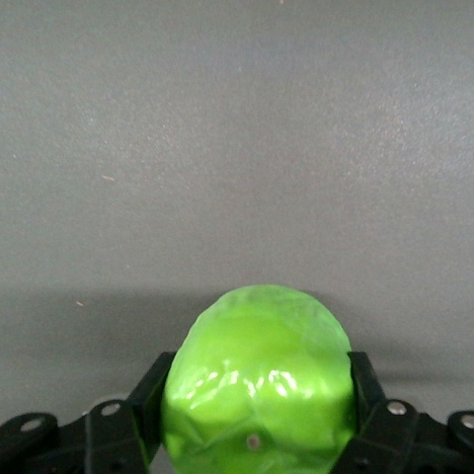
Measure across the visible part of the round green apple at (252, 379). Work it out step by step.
Physical size ≈ 6.0 cm
Edges: (167, 379), (351, 379)
Size in pixels = 351 - 167 = 184 px
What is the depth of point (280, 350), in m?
0.119
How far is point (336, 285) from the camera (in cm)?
18.0
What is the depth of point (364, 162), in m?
0.180
